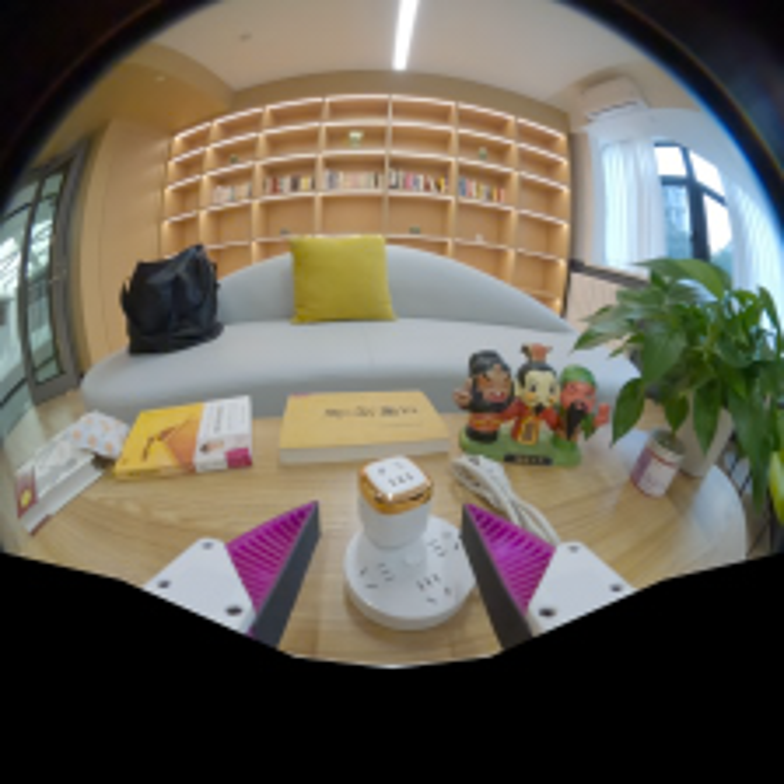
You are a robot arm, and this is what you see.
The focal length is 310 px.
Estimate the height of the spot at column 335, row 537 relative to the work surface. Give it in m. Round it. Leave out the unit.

0.00

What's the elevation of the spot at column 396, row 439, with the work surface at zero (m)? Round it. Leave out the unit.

0.02

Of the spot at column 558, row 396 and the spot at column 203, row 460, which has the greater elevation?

spot at column 558, row 396

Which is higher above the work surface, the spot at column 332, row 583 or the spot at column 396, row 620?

spot at column 396, row 620

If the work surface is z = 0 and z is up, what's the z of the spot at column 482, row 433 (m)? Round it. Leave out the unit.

0.02

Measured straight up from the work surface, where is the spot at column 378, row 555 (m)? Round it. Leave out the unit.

0.03

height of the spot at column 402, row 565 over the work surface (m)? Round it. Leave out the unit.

0.03

